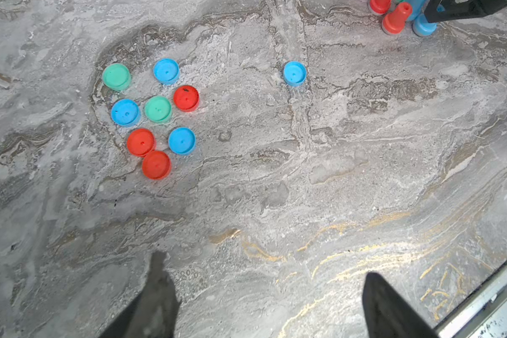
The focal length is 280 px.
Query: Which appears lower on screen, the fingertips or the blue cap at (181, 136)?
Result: the fingertips
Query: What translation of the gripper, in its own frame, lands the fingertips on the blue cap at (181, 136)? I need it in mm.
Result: 88 left / 46 down / 189 forward
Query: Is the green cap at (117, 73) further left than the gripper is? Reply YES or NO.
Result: YES
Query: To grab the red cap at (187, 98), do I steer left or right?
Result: left
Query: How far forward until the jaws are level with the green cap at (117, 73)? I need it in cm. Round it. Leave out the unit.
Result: 23
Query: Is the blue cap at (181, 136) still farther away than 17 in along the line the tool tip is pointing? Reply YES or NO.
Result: NO
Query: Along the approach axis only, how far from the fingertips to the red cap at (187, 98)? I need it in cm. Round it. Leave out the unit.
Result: 22
